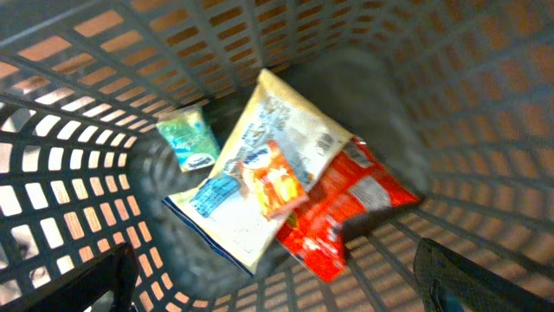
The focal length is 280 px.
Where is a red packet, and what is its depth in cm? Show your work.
Position in the image: (357, 189)
Edge pixels: (296, 256), (385, 169)
Size in pixels = √((385 - 296)² + (256 - 169)²) = 124 px
Physical size ≈ 14.4 cm
Depth = focal length · physical size / size in pixels = 280 · 14.4 / 124 = 32.5 cm
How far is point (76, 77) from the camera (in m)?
0.197
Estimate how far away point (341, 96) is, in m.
0.357
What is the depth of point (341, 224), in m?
0.306
